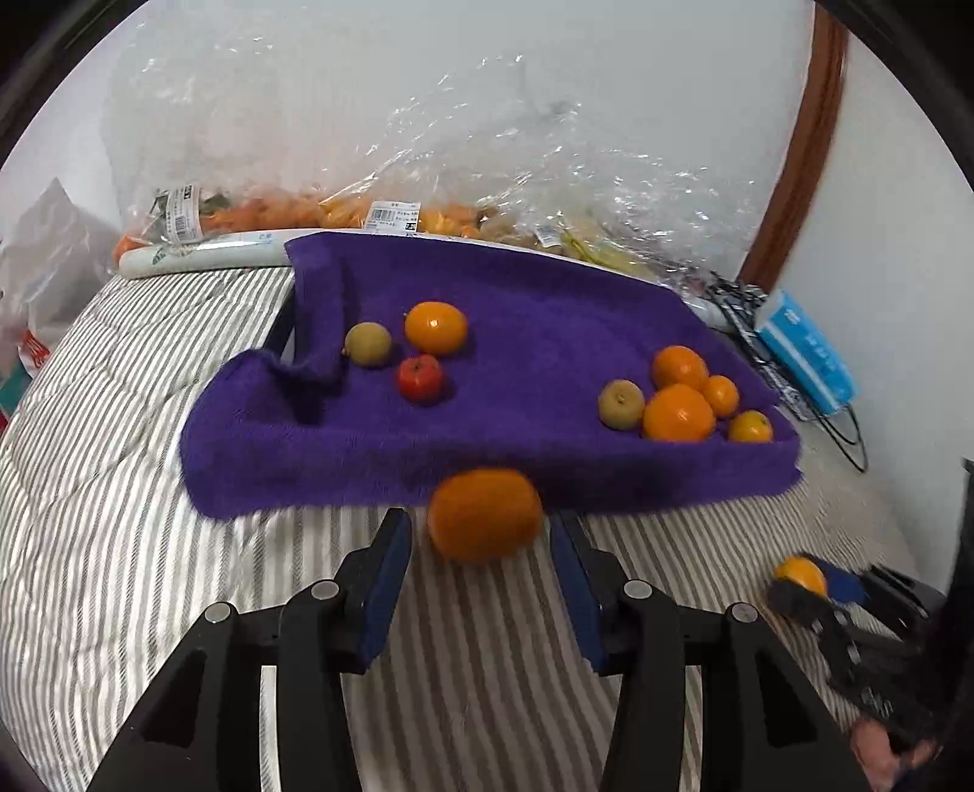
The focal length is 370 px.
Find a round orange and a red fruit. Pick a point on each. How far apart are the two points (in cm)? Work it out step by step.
Round orange: pixel (484, 515), depth ≈ 11.9 cm
Red fruit: pixel (420, 378), depth ≈ 17.6 cm
Gap across the image ≈ 5.9 cm
Depth gap = 17.6 - 11.9 = 5.7 cm
Straight-line distance = sqrt(gap across the image^2 + depth gap^2) = sqrt(5.9^2 + 5.7^2) = 8.2 cm
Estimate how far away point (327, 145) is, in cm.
28.6
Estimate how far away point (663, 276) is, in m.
0.337
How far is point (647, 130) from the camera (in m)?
0.356
